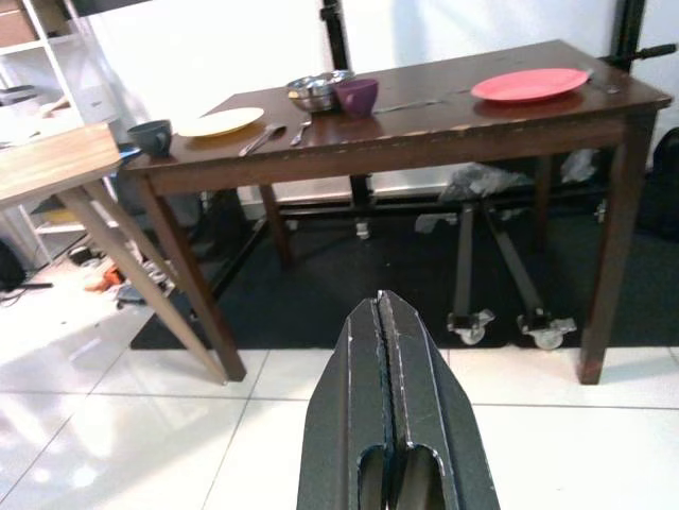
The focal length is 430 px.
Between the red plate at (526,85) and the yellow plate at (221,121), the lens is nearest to the red plate.
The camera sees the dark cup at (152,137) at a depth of 0.86 m.
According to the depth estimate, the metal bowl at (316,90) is 0.92 m from the camera.
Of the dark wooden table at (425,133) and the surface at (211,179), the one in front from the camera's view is the dark wooden table at (425,133).
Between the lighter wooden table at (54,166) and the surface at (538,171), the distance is 1.33 m.
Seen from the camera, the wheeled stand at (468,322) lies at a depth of 1.09 m.
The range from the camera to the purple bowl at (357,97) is 0.85 m.
